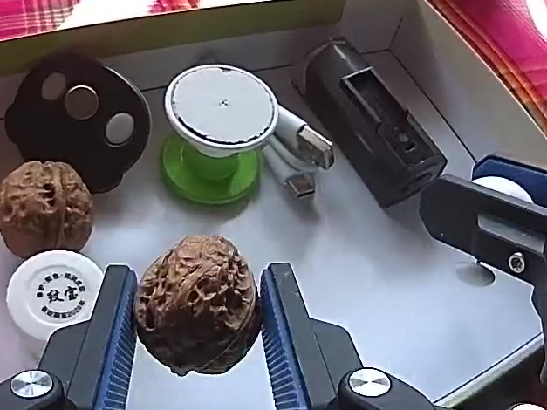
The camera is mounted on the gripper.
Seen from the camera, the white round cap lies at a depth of 12.7 centimetres.
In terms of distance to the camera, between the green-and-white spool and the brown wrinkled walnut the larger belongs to the green-and-white spool.
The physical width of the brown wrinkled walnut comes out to 2.5 centimetres.
